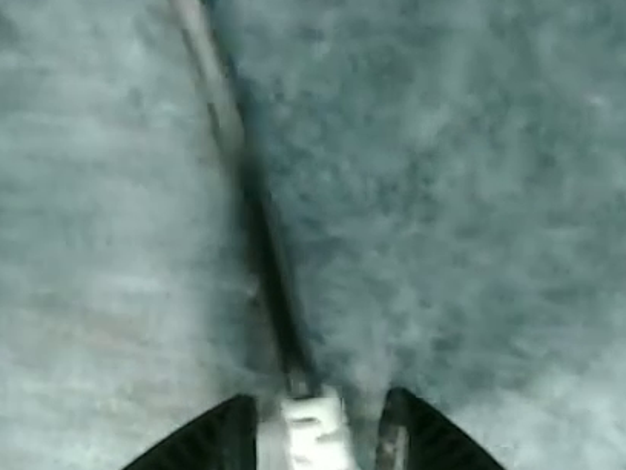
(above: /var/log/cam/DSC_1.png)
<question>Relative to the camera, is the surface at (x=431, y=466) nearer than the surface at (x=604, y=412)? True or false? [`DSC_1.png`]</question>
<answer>true</answer>
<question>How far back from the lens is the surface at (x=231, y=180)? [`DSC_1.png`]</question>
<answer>102 mm</answer>
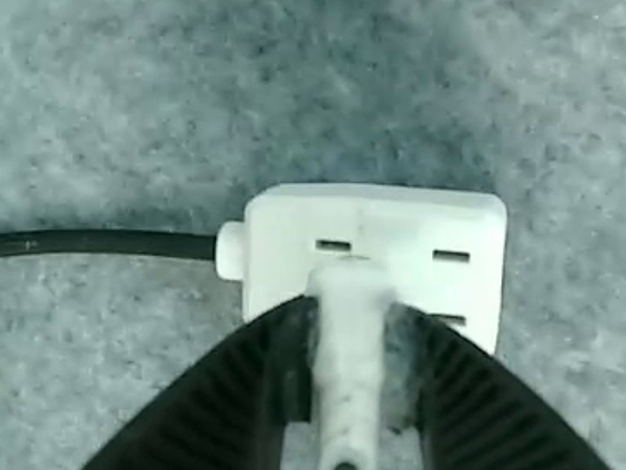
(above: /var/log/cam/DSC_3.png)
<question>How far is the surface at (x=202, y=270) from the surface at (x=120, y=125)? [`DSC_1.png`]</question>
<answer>24 mm</answer>
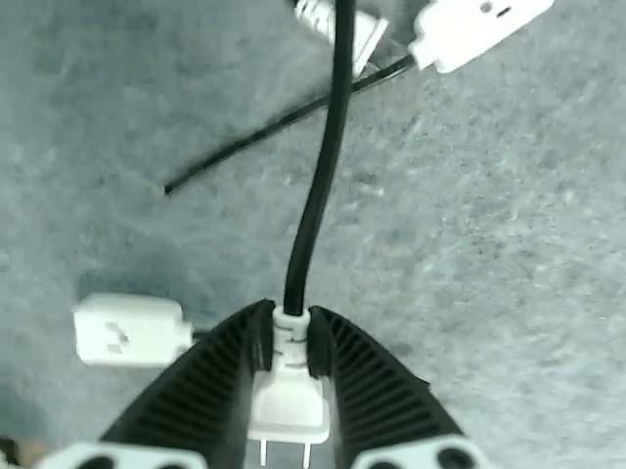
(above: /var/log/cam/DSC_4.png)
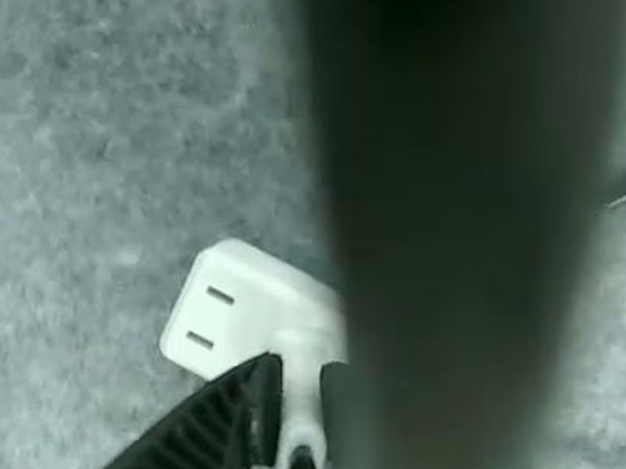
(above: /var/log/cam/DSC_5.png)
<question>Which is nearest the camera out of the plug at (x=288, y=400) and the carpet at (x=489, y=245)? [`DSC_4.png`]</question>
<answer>the plug</answer>
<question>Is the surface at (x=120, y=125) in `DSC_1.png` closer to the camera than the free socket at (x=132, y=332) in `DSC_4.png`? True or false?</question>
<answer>true</answer>
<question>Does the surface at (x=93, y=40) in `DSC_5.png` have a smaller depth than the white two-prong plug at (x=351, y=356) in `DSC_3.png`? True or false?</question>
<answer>false</answer>
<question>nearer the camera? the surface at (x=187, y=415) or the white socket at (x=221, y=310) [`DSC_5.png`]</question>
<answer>the surface at (x=187, y=415)</answer>
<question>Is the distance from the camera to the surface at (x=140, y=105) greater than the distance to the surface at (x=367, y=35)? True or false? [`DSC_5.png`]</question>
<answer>true</answer>
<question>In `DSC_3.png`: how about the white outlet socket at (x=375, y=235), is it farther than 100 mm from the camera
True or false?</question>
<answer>true</answer>
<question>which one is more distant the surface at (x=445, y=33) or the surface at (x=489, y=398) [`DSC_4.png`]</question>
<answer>the surface at (x=489, y=398)</answer>
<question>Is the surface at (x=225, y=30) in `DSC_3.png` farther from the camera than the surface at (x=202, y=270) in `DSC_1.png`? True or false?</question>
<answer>true</answer>
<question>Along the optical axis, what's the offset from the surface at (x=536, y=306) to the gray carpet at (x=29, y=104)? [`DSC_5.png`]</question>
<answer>26 mm</answer>
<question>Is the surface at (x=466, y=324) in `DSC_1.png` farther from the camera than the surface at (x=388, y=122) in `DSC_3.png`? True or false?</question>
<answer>false</answer>
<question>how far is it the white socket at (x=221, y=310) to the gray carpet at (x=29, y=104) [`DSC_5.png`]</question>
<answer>69 mm</answer>
